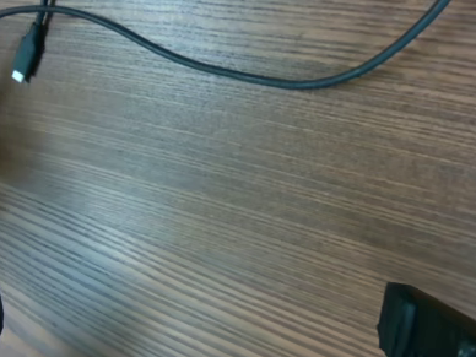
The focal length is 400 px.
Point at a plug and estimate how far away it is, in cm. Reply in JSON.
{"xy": [32, 44], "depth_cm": 24.9}
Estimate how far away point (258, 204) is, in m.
0.209
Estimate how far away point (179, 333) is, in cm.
25.2
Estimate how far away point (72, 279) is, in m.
0.284
